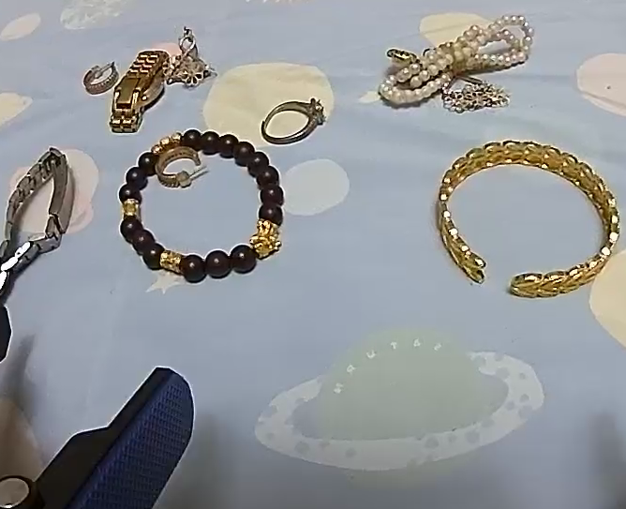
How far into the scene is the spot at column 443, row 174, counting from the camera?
roughly 188 millimetres

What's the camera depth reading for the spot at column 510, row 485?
roughly 128 millimetres

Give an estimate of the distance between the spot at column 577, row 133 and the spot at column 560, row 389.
roughly 100 millimetres

